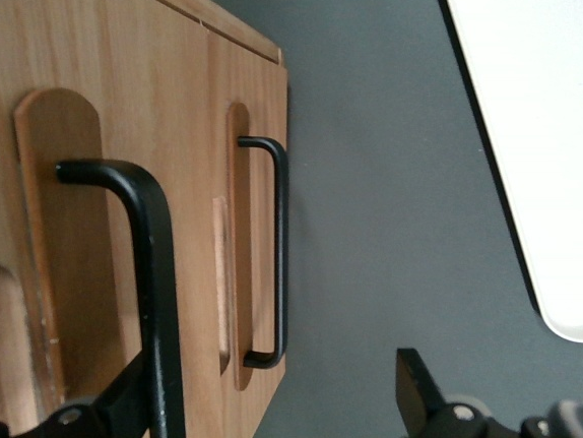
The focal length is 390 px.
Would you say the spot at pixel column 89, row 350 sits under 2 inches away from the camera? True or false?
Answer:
false
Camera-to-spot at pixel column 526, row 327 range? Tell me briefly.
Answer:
14.2 inches.
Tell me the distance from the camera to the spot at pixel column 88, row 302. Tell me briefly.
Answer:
5.6 inches from the camera.
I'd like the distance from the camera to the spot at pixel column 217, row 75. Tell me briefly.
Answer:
About 9.2 inches from the camera.
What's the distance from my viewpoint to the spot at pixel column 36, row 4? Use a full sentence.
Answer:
The camera is 4.7 inches from the spot at pixel column 36, row 4.
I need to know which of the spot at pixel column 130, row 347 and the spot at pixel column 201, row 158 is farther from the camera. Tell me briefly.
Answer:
It's the spot at pixel column 201, row 158.
